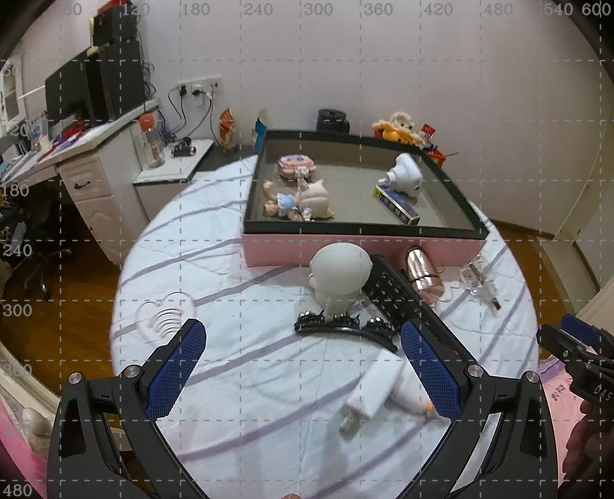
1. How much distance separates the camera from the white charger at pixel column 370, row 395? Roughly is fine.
Maybe 13 centimeters.
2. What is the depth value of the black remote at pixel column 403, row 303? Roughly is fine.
Somewhere near 19 centimeters.
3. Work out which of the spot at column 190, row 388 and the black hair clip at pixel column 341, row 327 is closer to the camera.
The spot at column 190, row 388, it seems.
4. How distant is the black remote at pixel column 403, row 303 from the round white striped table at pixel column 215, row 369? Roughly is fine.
It's about 17 centimeters.
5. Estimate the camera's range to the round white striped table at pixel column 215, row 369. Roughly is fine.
That's 17 centimeters.
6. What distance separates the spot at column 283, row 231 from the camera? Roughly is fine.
I'd say 21 centimeters.
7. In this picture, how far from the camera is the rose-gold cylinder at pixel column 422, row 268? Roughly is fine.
About 21 centimeters.
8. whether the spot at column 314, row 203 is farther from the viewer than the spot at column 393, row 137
No.
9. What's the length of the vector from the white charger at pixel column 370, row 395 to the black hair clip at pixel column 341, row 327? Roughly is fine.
Just about 7 centimeters.
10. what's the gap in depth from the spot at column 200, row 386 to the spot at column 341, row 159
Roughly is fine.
My estimate is 24 centimeters.
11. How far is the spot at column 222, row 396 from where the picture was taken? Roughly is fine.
Estimated at 15 centimeters.
